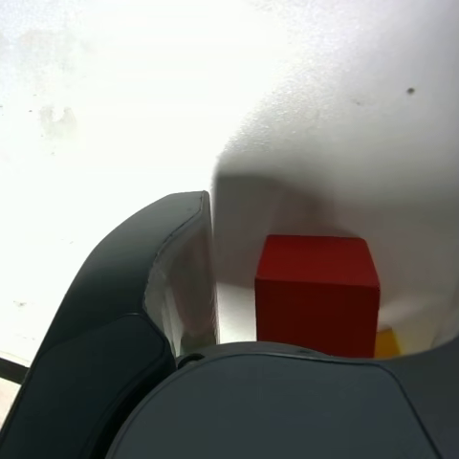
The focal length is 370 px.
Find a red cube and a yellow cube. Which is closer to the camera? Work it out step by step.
Red cube: at (318, 297), depth ≈ 11.6 cm
Yellow cube: at (387, 341), depth ≈ 16.0 cm
Depths: 11.6 < 16.0
Closer to the camera: red cube
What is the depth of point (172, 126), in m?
0.153
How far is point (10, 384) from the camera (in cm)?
24.6
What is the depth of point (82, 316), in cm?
7.6
